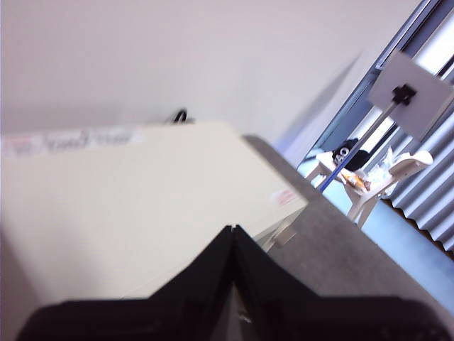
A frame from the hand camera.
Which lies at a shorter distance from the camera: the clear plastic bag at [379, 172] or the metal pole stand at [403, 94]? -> Between the metal pole stand at [403, 94] and the clear plastic bag at [379, 172], the nearer to the camera turns out to be the metal pole stand.
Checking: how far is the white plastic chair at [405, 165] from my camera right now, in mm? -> The white plastic chair at [405, 165] sits 1719 millimetres from the camera.
